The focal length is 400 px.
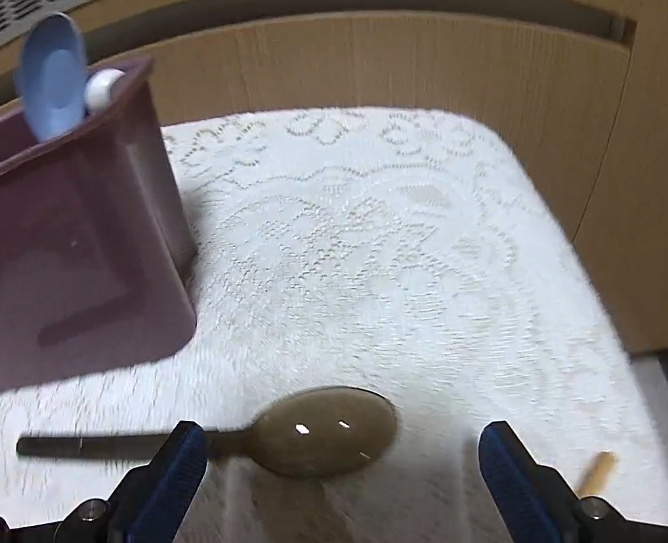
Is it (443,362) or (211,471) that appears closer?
(211,471)

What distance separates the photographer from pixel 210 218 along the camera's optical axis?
0.745 ft

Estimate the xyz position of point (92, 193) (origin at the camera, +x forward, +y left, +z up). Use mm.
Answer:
(107, 74, 26)

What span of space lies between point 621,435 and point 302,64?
299mm

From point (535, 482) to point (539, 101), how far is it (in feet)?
1.031

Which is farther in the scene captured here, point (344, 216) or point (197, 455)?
point (344, 216)

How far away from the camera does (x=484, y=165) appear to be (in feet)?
0.814

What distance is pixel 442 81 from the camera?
28.3cm

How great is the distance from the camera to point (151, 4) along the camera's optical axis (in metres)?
0.225

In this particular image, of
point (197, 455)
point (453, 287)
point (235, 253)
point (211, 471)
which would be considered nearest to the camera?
point (197, 455)

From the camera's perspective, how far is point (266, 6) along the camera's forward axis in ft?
0.811

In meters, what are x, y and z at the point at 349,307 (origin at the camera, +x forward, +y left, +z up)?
(0.174, -0.007, -0.016)

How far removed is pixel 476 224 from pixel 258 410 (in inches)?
5.75

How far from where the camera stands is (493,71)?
0.273 metres

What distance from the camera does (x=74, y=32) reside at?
0.122 metres

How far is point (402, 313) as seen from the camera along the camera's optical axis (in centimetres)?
17.0

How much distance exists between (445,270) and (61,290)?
0.165m

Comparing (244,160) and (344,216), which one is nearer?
(344,216)

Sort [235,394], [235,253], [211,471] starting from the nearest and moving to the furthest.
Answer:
[211,471] → [235,394] → [235,253]

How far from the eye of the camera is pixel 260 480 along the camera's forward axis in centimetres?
12.4

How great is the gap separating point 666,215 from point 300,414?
48.9 cm

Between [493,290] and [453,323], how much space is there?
0.028m

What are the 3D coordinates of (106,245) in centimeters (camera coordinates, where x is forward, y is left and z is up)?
(12.1, 7.6, 1.0)
